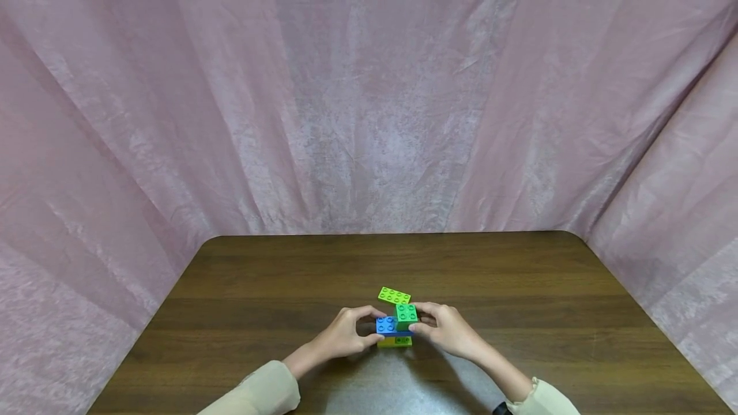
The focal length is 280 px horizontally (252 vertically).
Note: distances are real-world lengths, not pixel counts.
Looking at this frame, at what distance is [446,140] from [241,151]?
1.377 feet

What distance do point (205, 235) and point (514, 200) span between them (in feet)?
2.632

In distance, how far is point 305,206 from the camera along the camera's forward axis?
68.6 centimetres

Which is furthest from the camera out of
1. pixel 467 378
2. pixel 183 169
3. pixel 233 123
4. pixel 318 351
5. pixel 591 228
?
pixel 591 228

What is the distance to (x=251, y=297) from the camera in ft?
2.004

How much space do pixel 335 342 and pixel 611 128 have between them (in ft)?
2.015

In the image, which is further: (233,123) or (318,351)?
(233,123)

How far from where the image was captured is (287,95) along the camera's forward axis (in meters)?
0.488

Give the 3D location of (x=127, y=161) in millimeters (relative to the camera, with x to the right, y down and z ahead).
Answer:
(-463, -93, 524)

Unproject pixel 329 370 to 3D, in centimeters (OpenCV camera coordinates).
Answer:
(-7.6, 31.8, 48.4)

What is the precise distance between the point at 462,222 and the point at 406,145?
1.010ft

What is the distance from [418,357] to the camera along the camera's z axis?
499mm

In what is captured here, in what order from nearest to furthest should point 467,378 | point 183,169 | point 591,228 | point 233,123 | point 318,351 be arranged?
point 318,351
point 467,378
point 233,123
point 183,169
point 591,228

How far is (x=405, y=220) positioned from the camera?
0.723m

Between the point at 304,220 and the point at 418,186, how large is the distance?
0.311m

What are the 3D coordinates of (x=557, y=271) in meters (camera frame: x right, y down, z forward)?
(0.432, 0.170, 0.649)

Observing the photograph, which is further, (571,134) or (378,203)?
(378,203)

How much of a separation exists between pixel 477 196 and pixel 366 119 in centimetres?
33.7

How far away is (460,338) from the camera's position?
1.241ft

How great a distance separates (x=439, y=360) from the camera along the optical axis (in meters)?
0.494

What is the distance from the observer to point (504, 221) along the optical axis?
0.732 meters

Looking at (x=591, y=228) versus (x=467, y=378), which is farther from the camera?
(x=591, y=228)

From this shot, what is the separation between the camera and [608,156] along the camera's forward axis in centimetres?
53.2
